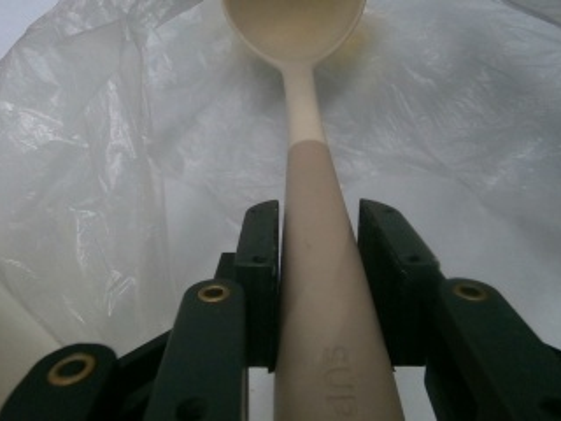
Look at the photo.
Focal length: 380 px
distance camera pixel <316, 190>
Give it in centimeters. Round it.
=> Approximately 10 cm.
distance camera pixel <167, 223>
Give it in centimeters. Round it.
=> Approximately 19 cm.
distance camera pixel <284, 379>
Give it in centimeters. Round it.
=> Approximately 6 cm.
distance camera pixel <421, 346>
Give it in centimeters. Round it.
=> Approximately 7 cm.
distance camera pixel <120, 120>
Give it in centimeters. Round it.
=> Approximately 23 cm.
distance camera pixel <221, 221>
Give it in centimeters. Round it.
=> Approximately 19 cm.
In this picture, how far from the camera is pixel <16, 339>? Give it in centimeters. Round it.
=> Around 15 cm.
